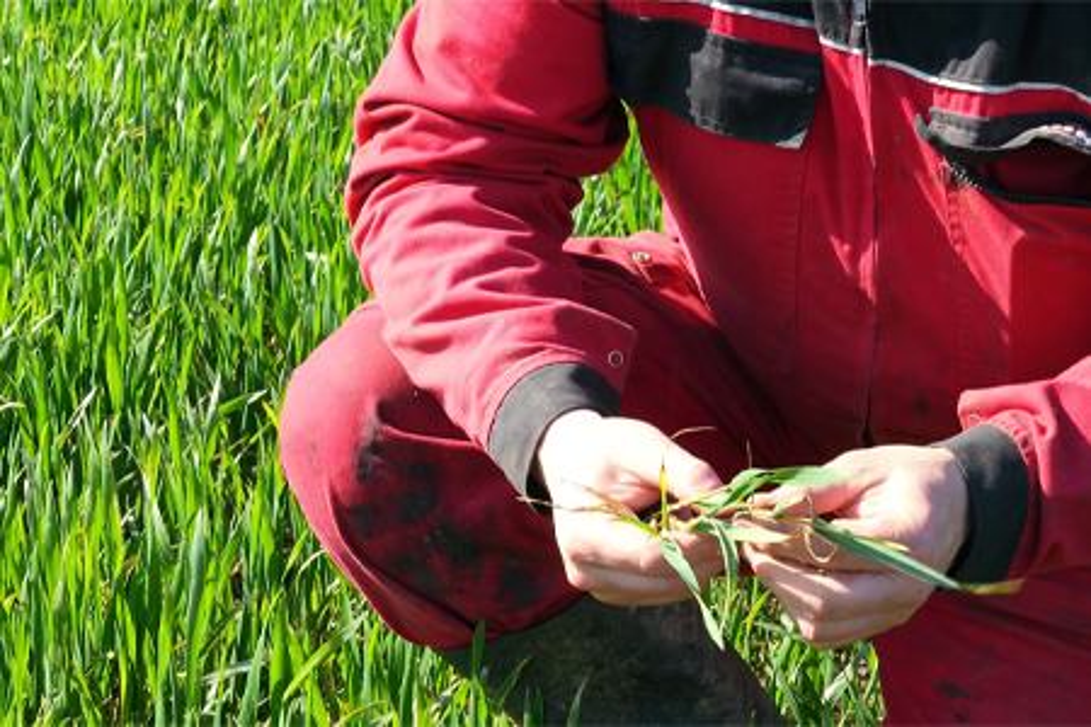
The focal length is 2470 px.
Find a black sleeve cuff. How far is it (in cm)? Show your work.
Location: (990, 502)
Endpoints: (990, 425), (990, 582)
Size in pixels = 582 - 425 = 157 px
Actual size: about 9.0 cm
Distance = focal length * actual size / size in pixels = 2470 * 9.0 / 157 = 141.6 cm
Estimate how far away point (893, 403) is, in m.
1.630
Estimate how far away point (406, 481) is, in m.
1.580
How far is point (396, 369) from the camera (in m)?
1.592
